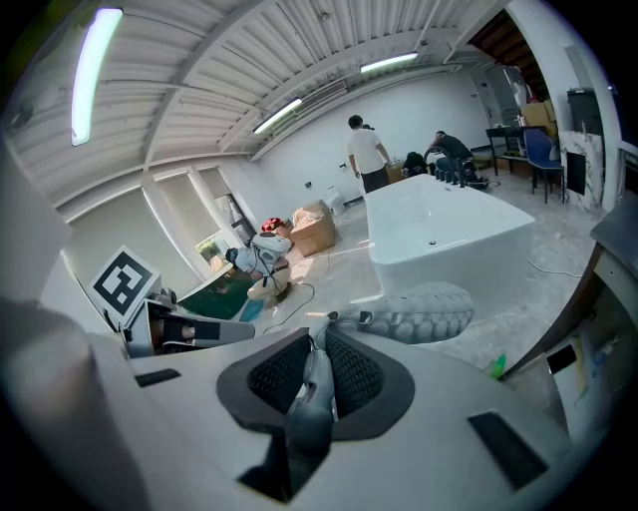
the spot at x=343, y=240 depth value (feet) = 7.7
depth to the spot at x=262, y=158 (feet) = 13.2
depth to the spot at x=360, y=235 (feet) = 7.2
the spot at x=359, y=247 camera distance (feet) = 6.3
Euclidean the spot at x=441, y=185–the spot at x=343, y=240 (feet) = 5.1
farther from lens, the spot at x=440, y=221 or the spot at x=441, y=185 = spot at x=440, y=221
